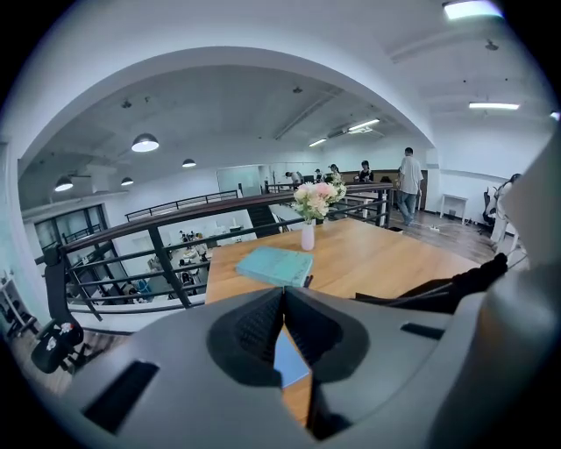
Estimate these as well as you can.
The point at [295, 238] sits 0.70 meters from the camera.
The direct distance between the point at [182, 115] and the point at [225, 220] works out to 3.52 meters.
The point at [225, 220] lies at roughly 4.54 meters from the camera.
